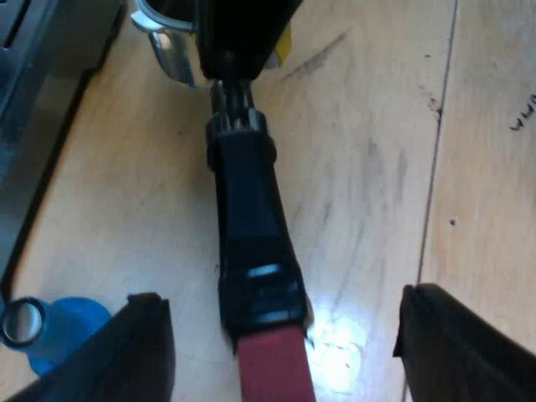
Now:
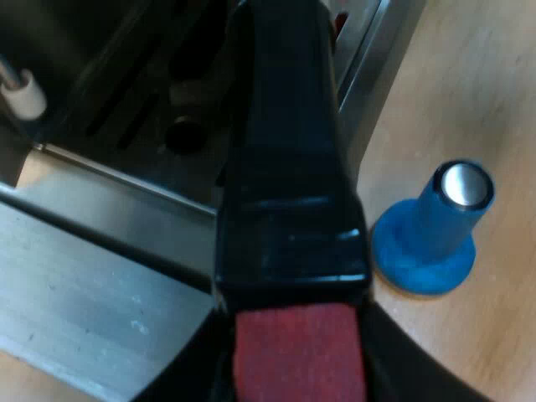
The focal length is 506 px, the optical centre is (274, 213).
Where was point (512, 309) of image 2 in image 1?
hidden
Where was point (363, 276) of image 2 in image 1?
on the gripper
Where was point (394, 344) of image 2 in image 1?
on the gripper
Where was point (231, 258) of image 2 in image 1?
moved
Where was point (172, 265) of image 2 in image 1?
out of view
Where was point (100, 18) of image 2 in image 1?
out of view
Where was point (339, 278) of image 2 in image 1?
moved
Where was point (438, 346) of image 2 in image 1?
out of view
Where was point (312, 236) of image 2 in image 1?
moved
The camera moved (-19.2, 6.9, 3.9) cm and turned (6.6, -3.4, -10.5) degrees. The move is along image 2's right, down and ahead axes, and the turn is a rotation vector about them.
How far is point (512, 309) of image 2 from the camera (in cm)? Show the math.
In image 1: hidden, so can't triangulate
Estimated depth ≈ 24.9 cm
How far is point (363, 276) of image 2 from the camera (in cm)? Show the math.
In image 1: it moves with the camera, so can't triangulate
Estimated depth ≈ 8.6 cm
